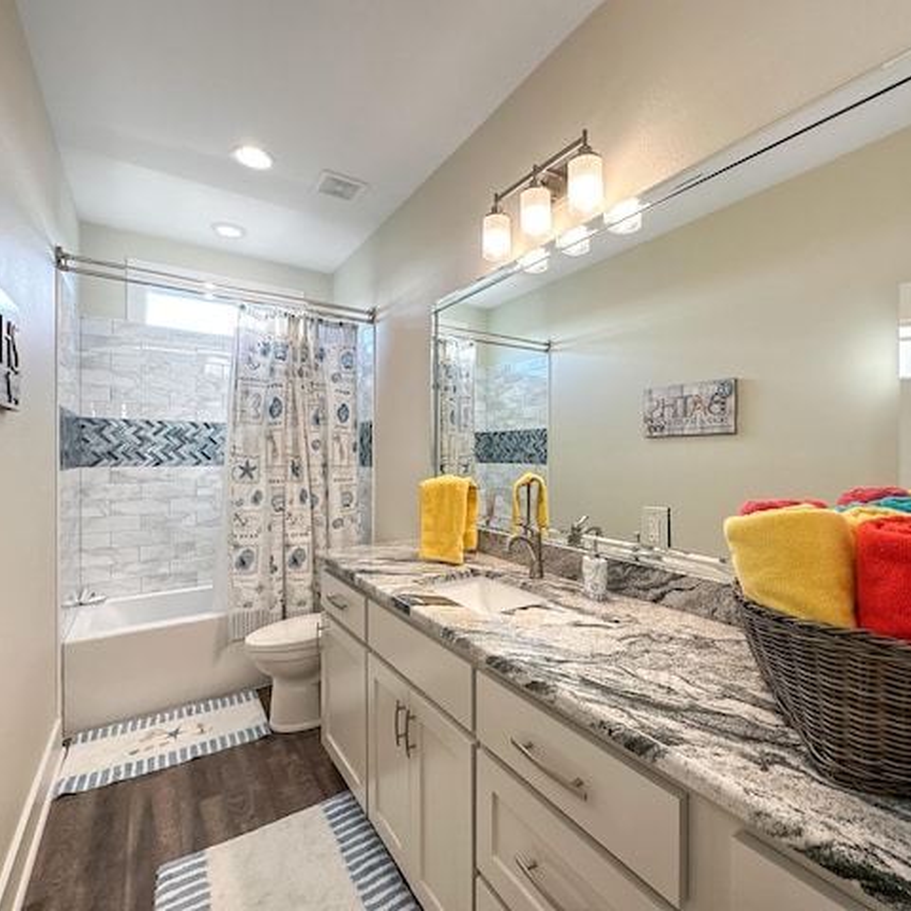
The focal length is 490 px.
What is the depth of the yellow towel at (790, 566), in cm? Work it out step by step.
Endpoints: (730, 560), (855, 560)
Physical size ~ 16.1 cm
Size in the image = 855 - 730 = 125 px
Depth = focal length * physical size / size in the image = 490 * 16.1 / 125 = 63.1 cm
